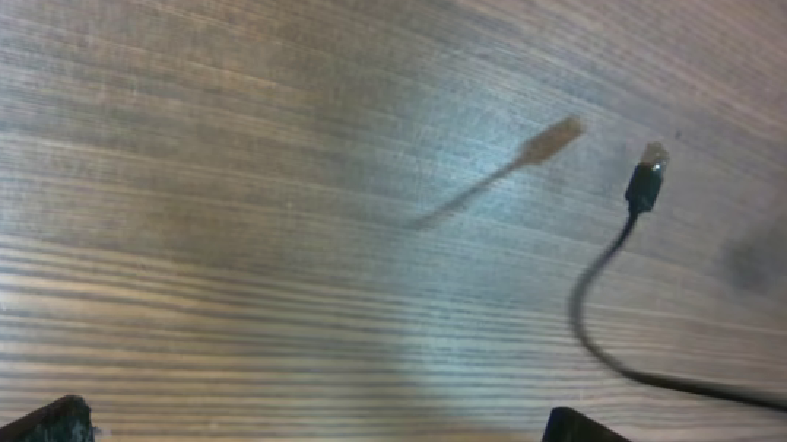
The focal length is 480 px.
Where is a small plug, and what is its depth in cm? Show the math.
Position in the image: (646, 184)
Edges: (633, 214), (660, 145)
Size in pixels = sqrt((660 - 633)**2 + (214 - 145)**2) = 74 px
Physical size ~ 3.8 cm
Distance from the camera = focal length * physical size / size in pixels = 480 * 3.8 / 74 = 24.6 cm
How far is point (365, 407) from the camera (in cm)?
26.5
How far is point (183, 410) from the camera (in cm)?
22.5
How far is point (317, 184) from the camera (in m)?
0.194
